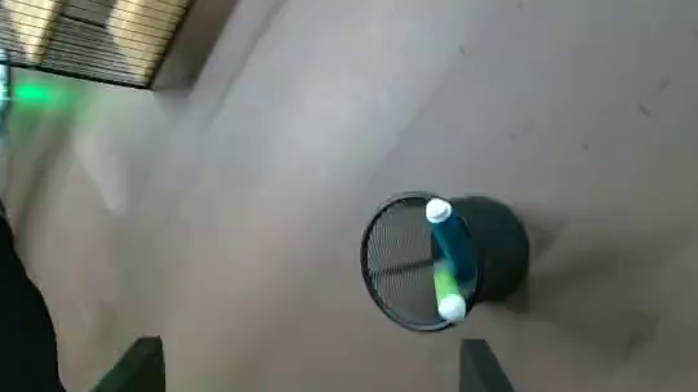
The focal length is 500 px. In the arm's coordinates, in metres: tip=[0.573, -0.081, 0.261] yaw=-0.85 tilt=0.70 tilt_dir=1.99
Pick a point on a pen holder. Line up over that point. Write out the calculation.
Pen holder: pixel (496, 249)
Spot straight below the gripper: (559, 260)
Error right in the picture ≈ -0.026 m
Error up in the picture ≈ 0.012 m
Picture right, in the arm's axes = (cos(yaw), sin(yaw)) = (cos(-0.85), sin(-0.85)) = (0.660, -0.751)
Picture up, in the arm's axes = (-sin(yaw), cos(yaw)) = (0.751, 0.660)
Move = error right × picture right + error up × picture up = -0.026 × (0.660, -0.751) + 0.012 × (0.751, 0.660) = (-0.008, 0.027) m
New position = tip + move = (0.573, -0.081) + (-0.008, 0.027) = (0.565, -0.054) m
Length of the move = √((-0.008)² + 0.027²) = 0.028 m
Lined up before the move (within 0.02 m)? 0.028 ≥ 0.02, so no
